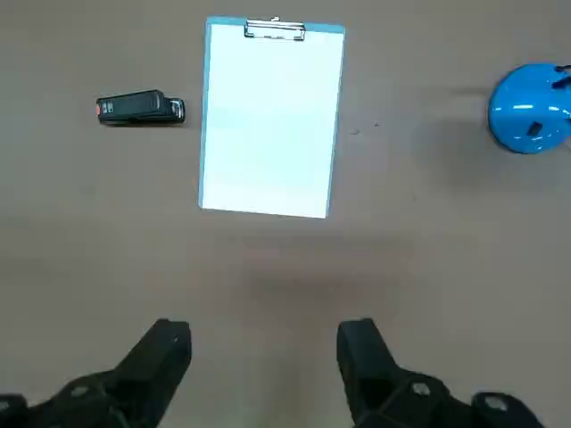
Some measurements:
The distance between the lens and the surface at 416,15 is 53.5 centimetres.
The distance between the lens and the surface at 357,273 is 60.3 centimetres.
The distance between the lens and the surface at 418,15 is 53.5 centimetres.
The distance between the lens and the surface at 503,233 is 58.4 centimetres.
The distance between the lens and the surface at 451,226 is 58.5 centimetres.
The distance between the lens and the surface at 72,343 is 64.2 centimetres.
